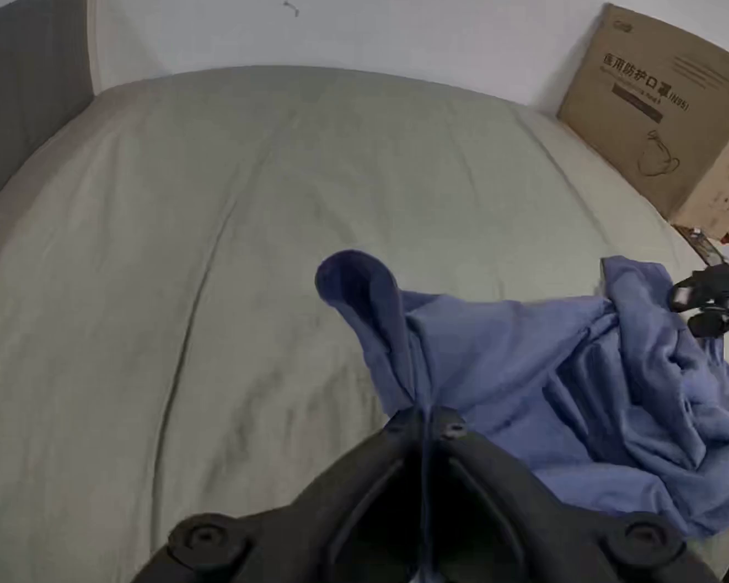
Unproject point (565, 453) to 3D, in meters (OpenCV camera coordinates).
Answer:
(0.148, 0.128, 0.186)

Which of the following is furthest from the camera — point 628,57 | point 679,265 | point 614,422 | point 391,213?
point 628,57

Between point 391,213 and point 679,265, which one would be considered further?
point 679,265

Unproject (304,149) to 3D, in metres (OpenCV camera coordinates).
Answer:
(-0.086, -0.187, 0.391)

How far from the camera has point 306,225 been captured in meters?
0.297

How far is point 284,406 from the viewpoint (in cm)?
19.1

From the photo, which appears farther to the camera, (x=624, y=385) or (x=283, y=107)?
(x=283, y=107)

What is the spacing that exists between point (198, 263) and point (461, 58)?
0.912 meters

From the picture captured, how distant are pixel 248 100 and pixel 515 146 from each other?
0.527m

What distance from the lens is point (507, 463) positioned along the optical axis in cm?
7.0

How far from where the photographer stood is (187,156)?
0.357 m

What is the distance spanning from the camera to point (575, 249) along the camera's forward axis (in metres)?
0.339

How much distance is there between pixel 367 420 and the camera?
0.628 feet

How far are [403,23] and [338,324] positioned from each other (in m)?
0.853

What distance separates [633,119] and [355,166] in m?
0.843

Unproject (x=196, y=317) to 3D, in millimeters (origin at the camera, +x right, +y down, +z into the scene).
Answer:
(-130, 20, 222)

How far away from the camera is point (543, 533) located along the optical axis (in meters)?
0.042

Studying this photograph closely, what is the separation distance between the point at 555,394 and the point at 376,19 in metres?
0.916

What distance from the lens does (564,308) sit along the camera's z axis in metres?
0.239

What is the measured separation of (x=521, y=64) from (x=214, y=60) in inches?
36.12

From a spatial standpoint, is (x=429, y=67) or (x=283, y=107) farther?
(x=429, y=67)

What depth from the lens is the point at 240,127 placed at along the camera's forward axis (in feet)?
1.380

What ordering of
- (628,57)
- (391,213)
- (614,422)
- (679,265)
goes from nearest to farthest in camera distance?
(614,422) < (391,213) < (679,265) < (628,57)
